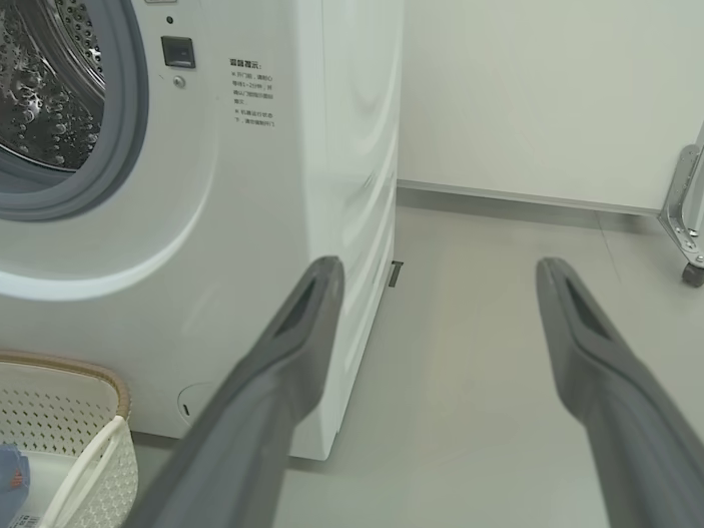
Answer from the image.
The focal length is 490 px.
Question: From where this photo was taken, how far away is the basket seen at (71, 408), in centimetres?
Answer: 55.2 centimetres

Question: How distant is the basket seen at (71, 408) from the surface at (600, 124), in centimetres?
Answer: 94.3 centimetres

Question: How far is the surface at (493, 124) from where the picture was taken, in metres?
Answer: 0.936 metres

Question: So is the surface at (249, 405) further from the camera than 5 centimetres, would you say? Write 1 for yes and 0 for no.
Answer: 1

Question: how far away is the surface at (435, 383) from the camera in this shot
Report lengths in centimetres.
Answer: 68.4 centimetres

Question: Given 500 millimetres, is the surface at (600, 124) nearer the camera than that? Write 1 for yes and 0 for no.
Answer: 0

